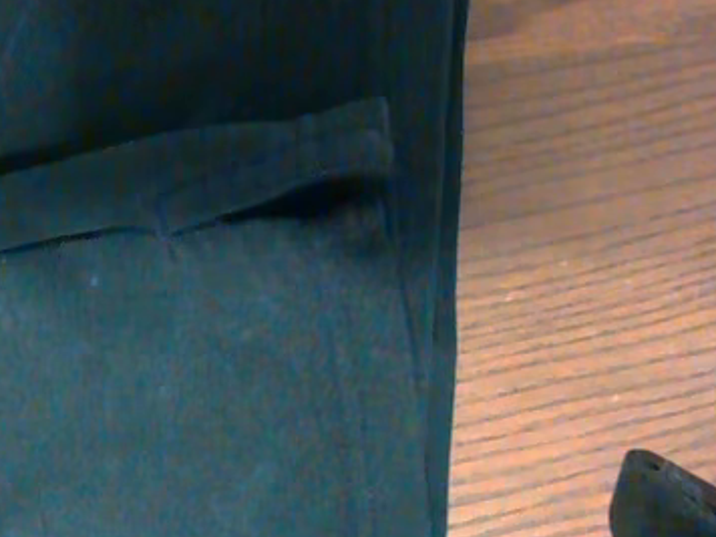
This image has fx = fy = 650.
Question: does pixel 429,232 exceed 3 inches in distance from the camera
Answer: Yes.

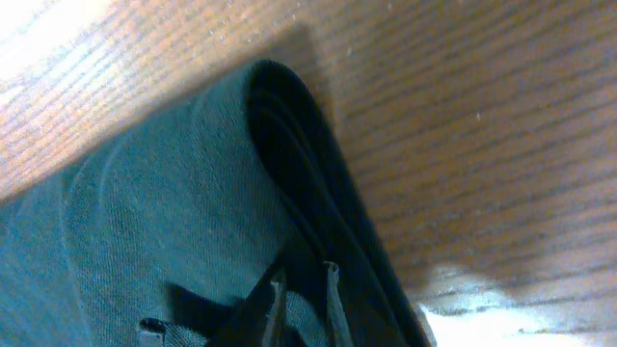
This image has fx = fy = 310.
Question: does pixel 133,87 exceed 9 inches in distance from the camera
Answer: No.

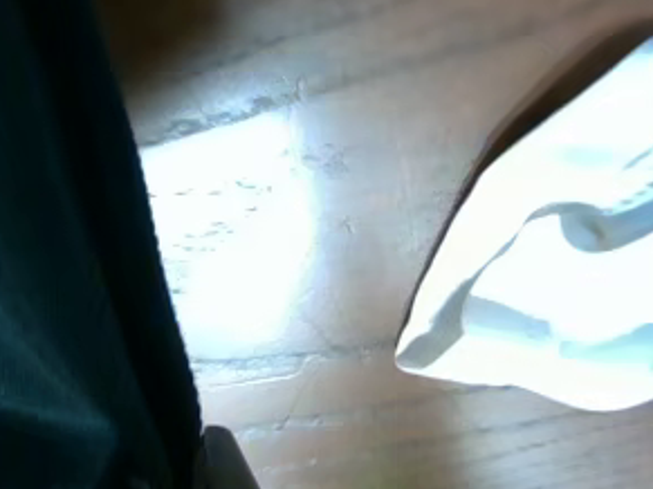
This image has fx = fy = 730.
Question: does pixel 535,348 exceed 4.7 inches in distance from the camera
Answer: Yes.

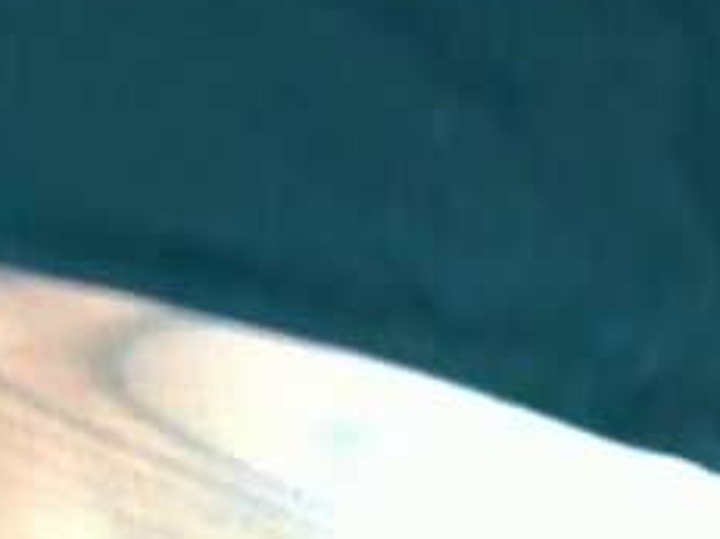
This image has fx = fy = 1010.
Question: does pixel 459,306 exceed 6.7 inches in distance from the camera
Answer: Yes.

